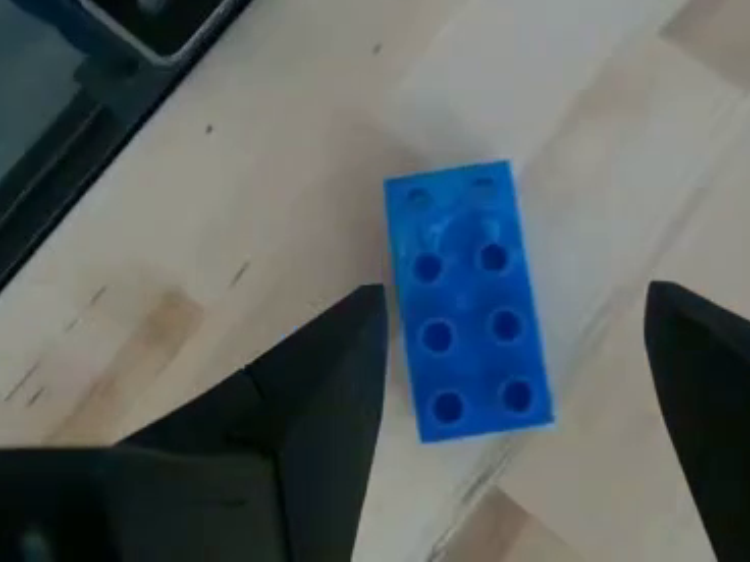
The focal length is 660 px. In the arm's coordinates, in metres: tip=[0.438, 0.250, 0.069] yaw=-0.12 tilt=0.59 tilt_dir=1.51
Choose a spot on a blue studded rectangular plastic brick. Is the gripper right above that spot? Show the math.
Blue studded rectangular plastic brick: pixel (473, 345)
Going straight down, the gripper lands at: (515, 322)
Error right in the image ≈ -0.010 m
Error up in the image ≈ -0.005 m
Image right, in the arm's axes = (cos(yaw), sin(yaw)) = (cos(-0.12), sin(-0.12)) = (0.993, -0.120)
Image up, in the arm's axes = (-sin(yaw), cos(yaw)) = (0.120, 0.993)
Move = error right × image right + error up × image up = -0.010 × (0.993, -0.120) + (-0.005) × (0.120, 0.993) = (-0.011, -0.004) m
Target = tip + move = (0.438, 0.250) + (-0.011, -0.004) = (0.427, 0.246) m
Distance to move = √((-0.011)² + (-0.004)²) = 0.012 m
Lined up (within 0.02 m)? 0.012 < 0.02, so yes
